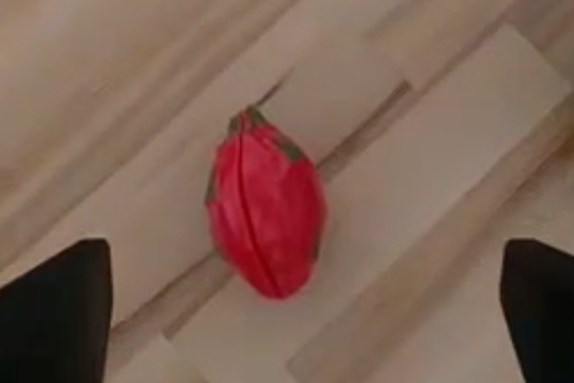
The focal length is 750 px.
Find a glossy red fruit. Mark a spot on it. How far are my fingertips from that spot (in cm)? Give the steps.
Where the fingertips would meet: at (315, 283), depth ≈ 11.0 cm
Glossy red fruit: at (268, 204), depth ≈ 28.8 cm
Ahead = object depth - fingertip depth = 28.8 - 11.0 = 17.8 cm
Right of the fingertips ≈ -0.1 cm
Down from the fingertips ≈ 0.1 cm
Distance = sqrt(ahead^2 + right^2 + down^2) = sqrt(17.8^2 + (-0.1)^2 + 0.1^2) = 17.8 cm
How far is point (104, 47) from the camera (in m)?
0.35
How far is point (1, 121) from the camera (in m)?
0.34
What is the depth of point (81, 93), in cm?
34.4
